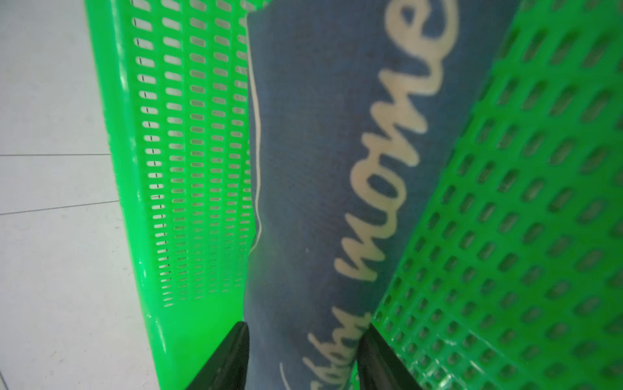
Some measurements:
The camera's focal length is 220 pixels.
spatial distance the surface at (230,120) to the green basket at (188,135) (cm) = 2.6
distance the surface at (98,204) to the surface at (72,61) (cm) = 10.0
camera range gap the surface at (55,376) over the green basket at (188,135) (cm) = 6.4
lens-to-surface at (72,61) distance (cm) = 15.2
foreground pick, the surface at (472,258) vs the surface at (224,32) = surface at (472,258)
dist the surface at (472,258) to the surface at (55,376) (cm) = 33.0
